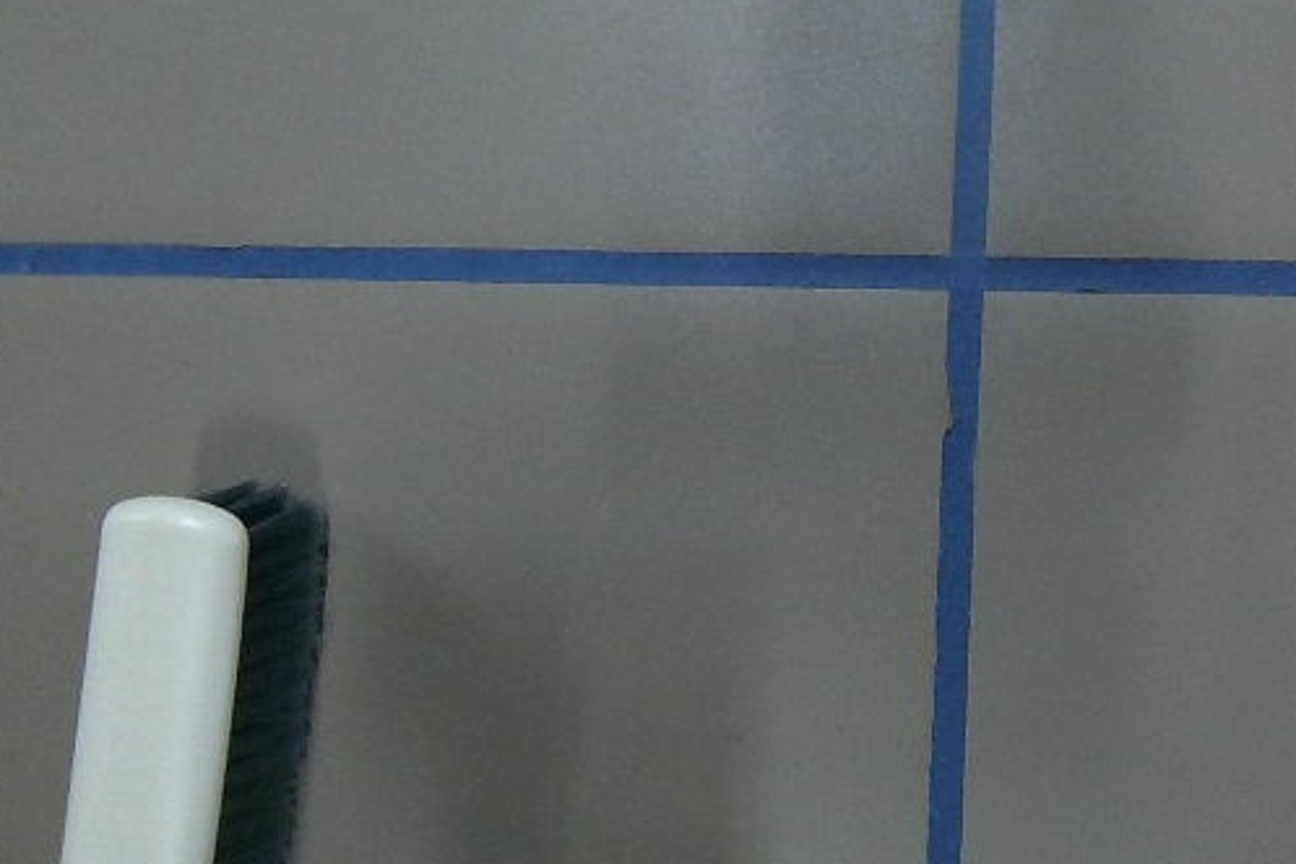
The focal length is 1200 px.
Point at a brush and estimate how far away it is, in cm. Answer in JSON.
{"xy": [191, 740], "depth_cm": 31.4}
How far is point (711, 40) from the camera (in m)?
0.356
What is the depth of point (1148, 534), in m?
0.348
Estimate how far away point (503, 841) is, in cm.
36.2
